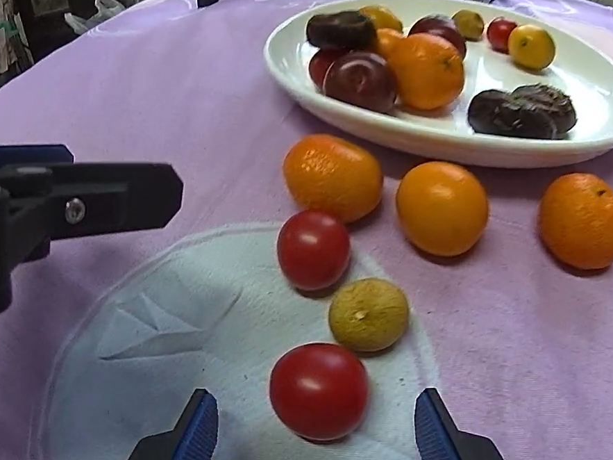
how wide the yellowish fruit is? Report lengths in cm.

2.8 cm

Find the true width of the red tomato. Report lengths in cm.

2.8 cm

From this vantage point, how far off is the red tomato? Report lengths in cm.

15.5 cm

